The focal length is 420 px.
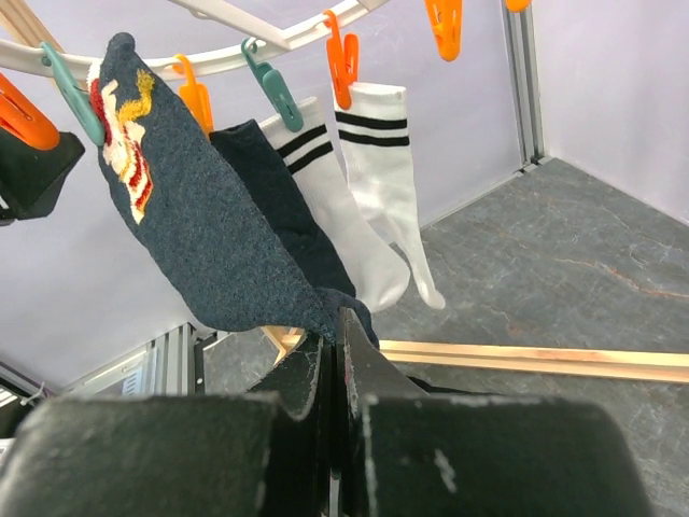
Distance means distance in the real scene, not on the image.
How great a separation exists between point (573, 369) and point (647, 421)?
76 mm

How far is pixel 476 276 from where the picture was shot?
61.2 cm

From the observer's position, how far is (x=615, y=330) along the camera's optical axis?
48.1 cm

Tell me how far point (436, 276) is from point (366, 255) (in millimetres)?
236

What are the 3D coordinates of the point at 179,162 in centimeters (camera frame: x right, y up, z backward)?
(-6.5, 3.9, -16.7)

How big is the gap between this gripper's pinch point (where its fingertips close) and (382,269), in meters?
0.31

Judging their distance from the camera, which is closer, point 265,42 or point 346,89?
point 265,42

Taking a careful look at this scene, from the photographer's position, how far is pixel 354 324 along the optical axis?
0.12 metres

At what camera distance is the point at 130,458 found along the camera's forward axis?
0.102ft

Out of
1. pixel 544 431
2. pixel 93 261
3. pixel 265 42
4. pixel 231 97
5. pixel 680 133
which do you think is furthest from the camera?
pixel 93 261

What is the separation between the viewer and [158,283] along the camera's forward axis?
73.2 centimetres

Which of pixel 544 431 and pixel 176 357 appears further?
pixel 176 357

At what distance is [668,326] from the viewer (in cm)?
46.0

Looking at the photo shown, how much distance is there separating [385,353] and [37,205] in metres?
0.41

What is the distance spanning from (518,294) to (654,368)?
0.591ft

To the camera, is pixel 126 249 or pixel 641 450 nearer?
pixel 641 450

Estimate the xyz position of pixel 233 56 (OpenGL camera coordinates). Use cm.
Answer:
(-8.3, 15.4, -31.6)

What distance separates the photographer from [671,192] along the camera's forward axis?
54.4 cm

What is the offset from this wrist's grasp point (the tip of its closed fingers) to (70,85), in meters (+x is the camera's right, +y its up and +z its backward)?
(-0.141, 0.112, -0.069)

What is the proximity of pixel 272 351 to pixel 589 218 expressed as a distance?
1.687 feet

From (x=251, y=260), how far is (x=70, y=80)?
167 millimetres

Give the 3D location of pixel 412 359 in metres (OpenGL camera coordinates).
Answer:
(0.089, -0.126, -0.535)

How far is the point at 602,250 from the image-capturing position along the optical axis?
561 millimetres

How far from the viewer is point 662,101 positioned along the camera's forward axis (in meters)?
0.50

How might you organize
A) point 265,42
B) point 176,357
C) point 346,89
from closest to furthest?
1. point 265,42
2. point 346,89
3. point 176,357

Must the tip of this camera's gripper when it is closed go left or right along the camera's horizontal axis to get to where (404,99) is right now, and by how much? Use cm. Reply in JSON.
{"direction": "right", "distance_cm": 5.2}

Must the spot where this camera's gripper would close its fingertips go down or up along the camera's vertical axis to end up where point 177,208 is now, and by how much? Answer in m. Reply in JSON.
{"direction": "up", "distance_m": 0.041}
